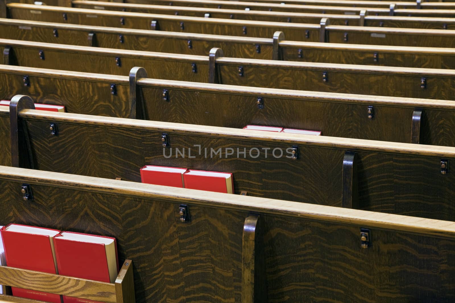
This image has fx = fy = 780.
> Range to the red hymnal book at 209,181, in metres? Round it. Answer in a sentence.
Its depth is about 2.6m.
